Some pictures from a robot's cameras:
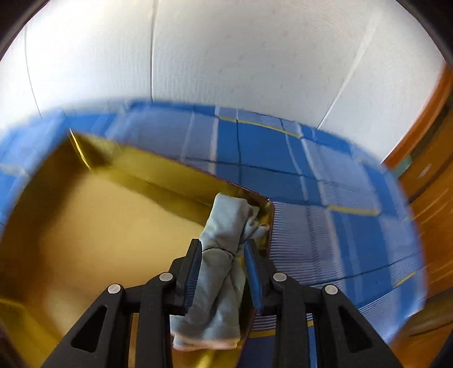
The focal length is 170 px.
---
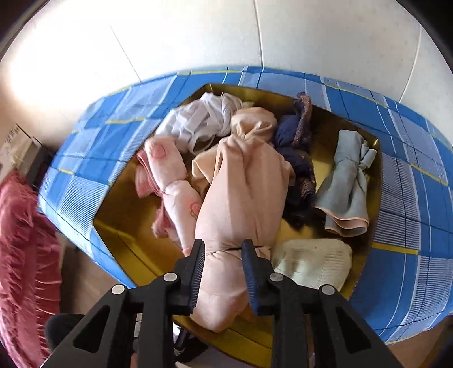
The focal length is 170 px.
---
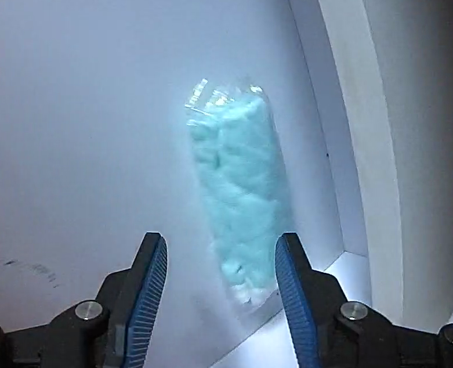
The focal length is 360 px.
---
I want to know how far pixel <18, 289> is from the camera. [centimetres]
14.0 centimetres.

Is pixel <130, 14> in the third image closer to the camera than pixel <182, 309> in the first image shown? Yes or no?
No.

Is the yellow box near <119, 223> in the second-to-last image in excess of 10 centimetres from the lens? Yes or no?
Yes.

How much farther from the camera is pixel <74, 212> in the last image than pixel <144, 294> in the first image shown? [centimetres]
8.9 centimetres.

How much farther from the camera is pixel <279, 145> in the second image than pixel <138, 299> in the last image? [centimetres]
10.5 centimetres.

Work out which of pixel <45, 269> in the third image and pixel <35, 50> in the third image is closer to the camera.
Pixel <35, 50> in the third image.

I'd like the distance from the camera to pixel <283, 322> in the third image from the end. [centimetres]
5.0 centimetres.

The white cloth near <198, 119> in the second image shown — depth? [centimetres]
21.2 centimetres.

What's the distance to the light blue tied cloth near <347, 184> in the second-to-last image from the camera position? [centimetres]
14.2 centimetres.

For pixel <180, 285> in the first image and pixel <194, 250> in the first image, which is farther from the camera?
Pixel <194, 250> in the first image.

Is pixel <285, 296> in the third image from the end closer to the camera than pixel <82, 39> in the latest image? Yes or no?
Yes.

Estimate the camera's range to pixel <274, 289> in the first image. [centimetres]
7.3 centimetres.

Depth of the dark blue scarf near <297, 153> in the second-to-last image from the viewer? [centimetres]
17.3 centimetres.

